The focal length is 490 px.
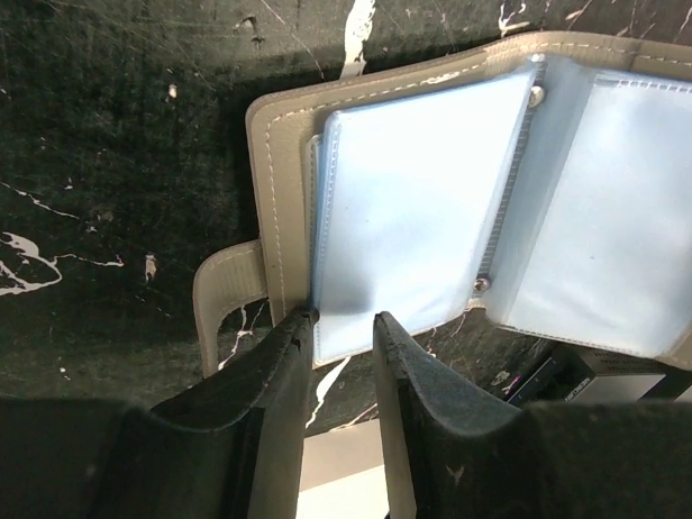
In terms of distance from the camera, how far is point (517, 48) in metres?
0.118

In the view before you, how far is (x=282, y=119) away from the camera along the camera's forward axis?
10.3cm

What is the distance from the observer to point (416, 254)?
14.8cm

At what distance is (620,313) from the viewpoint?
164mm

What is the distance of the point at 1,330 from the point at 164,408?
0.213ft

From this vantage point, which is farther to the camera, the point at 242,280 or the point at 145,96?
the point at 242,280

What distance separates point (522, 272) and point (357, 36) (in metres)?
0.096

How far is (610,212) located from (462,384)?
0.270 ft

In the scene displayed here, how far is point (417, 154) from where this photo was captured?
0.122m

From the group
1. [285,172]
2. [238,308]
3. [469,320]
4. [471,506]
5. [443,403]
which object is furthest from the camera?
[469,320]

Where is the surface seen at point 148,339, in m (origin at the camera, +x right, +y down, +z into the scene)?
(-0.054, 0.022, 0.133)

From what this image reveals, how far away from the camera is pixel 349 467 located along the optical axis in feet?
0.665

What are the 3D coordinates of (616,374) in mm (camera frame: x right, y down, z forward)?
(145, 62, 257)

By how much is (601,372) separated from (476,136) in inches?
7.21

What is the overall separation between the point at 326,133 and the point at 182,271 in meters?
0.050

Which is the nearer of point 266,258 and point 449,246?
point 266,258

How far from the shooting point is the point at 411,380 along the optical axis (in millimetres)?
89

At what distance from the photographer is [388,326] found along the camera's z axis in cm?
12.4

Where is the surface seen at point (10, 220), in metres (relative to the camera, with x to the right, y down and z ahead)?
(-0.067, -0.008, 0.096)

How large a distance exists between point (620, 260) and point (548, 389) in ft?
0.458

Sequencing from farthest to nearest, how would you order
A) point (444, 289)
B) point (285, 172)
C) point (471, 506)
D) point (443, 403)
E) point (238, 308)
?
point (444, 289) → point (238, 308) → point (285, 172) → point (443, 403) → point (471, 506)

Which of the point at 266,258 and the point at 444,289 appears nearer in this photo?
the point at 266,258

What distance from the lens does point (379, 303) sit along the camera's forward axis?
0.157 meters
